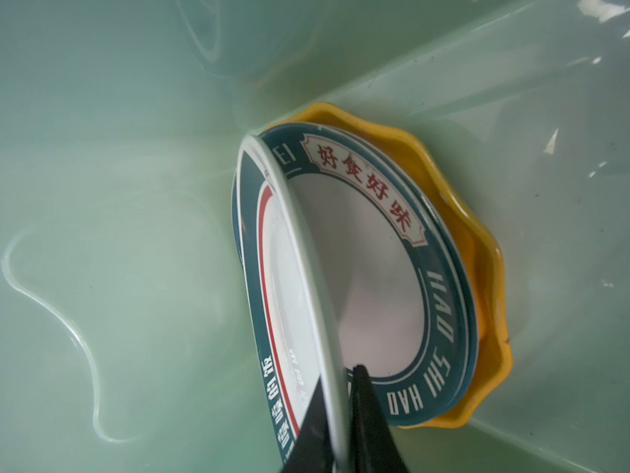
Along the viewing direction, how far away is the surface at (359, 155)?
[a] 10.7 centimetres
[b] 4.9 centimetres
[a] 10.7 centimetres
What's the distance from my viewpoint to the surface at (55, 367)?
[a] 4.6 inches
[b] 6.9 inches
[b] 6.9 inches
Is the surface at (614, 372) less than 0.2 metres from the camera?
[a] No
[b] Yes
[b] Yes
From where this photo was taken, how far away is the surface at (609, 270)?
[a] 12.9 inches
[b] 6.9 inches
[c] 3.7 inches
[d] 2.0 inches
[c] 3.7 inches
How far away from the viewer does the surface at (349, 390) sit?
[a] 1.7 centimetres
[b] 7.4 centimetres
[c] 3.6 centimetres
[b] 7.4 centimetres
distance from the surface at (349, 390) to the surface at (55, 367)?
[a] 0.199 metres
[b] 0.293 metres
[a] 0.199 metres
